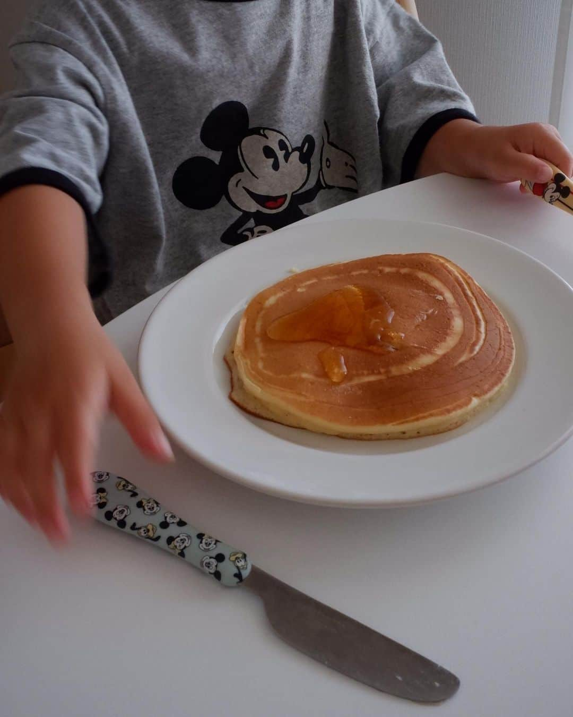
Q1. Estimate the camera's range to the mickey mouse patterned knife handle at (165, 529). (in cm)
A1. 36.3

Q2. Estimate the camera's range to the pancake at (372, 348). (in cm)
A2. 40.8

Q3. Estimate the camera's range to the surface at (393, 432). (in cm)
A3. 38.3

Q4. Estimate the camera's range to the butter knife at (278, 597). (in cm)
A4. 34.5

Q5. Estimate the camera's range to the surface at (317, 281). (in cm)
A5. 46.1

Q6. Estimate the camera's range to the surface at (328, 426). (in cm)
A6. 38.6

